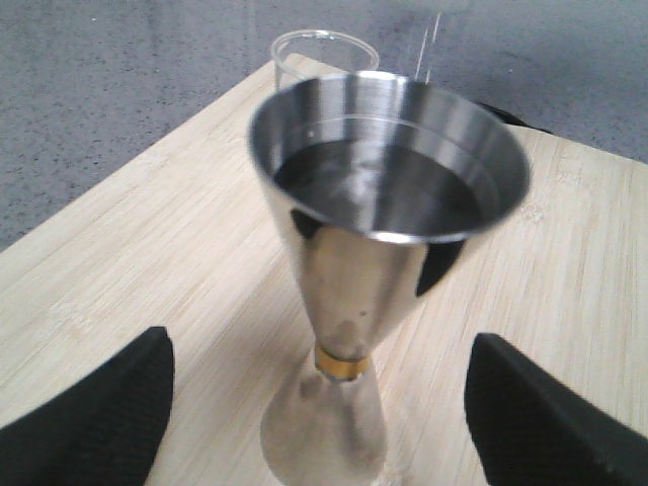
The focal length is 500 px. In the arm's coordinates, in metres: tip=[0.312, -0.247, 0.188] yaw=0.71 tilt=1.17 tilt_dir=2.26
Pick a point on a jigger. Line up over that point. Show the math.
Jigger: pixel (381, 167)
Going straight down, the gripper lands at: (323, 364)
Gap right in the picture ≈ 0.009 m
Gap up in the picture ≈ 0.028 m
Picture right, in the arm's axes = (cos(yaw), sin(yaw)) = (cos(0.71), sin(0.71)) = (0.758, 0.652)
Picture up, in the arm's axes = (-sin(yaw), cos(yaw)) = (-0.652, 0.758)
Move = gap right · picture right + gap up · picture up = 0.009 · (0.758, 0.652) + 0.028 · (-0.652, 0.758) = (-0.011, 0.027) m
New position = tip + move = (0.312, -0.247) + (-0.011, 0.027) = (0.301, -0.220) m
Length of the move = √((-0.011)² + 0.027²) = 0.029 m
Lined up before moving (within 0.02 m)? 0.029 ≥ 0.02, so no
